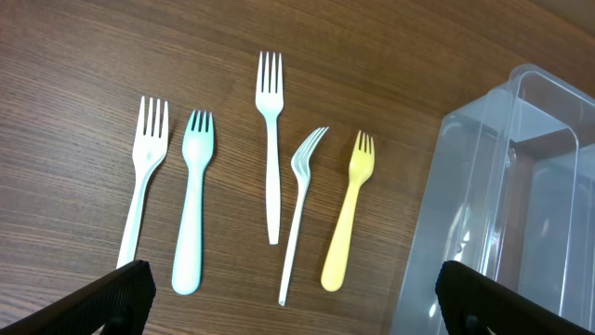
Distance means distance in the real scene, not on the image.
measured distance the spot at pixel (452, 22) to the spot at pixel (355, 186): 26.0 cm
the spot at pixel (80, 61) range from camera: 25.7 cm
distance from camera to the spot at pixel (63, 92): 25.0 cm
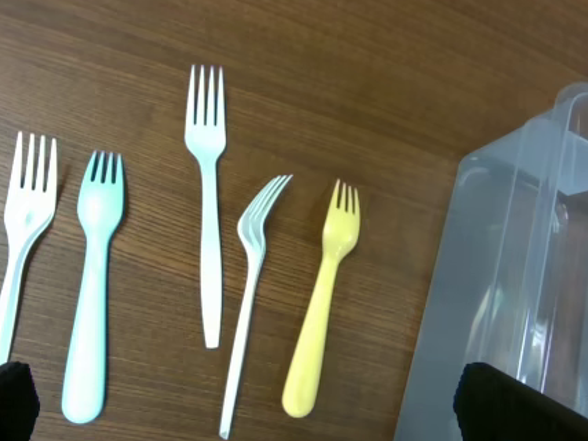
measured distance the spot at pixel (332, 345) to the spot at pixel (512, 401): 22.8 cm
the spot at pixel (332, 345) range from camera: 30.1 cm
distance from camera to the spot at pixel (411, 65): 37.2 cm
